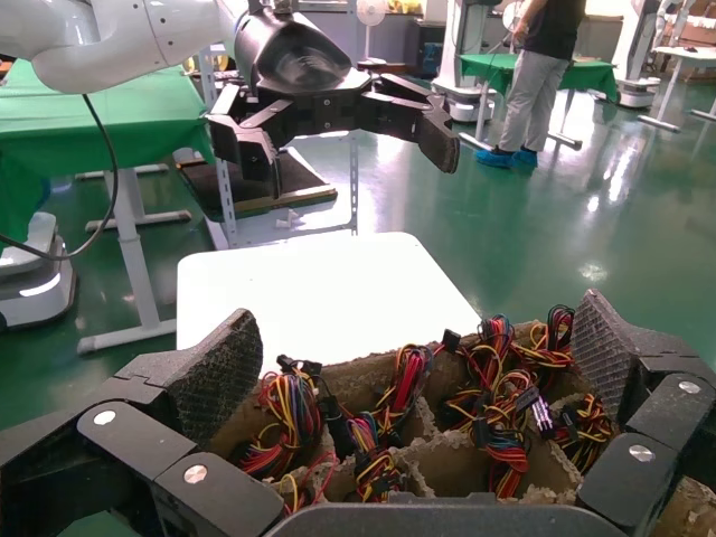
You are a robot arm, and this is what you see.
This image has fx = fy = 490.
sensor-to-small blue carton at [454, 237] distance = small blue carton not found
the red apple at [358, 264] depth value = not in this picture
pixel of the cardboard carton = [350, 380]
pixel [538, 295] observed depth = 2.09 metres
